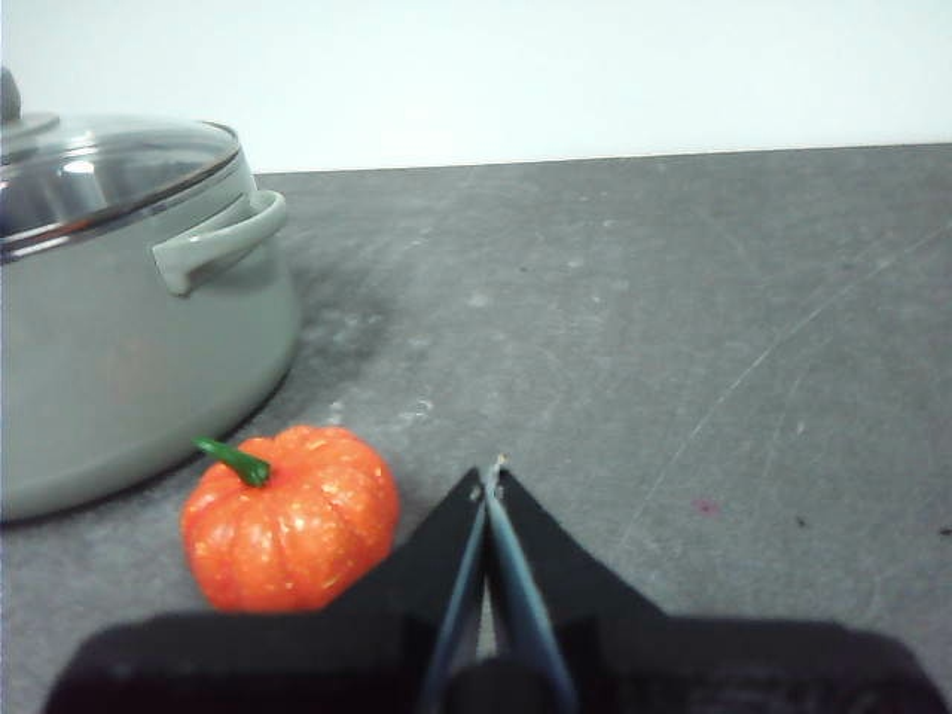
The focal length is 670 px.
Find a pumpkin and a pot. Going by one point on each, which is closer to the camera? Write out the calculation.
Pumpkin: pixel (289, 519), depth ≈ 24.1 cm
Pot: pixel (150, 305), depth ≈ 30.3 cm
Depths: 24.1 < 30.3
Closer to the camera: pumpkin
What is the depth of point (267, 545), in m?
0.238
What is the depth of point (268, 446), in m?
0.279
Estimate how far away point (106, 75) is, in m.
0.835
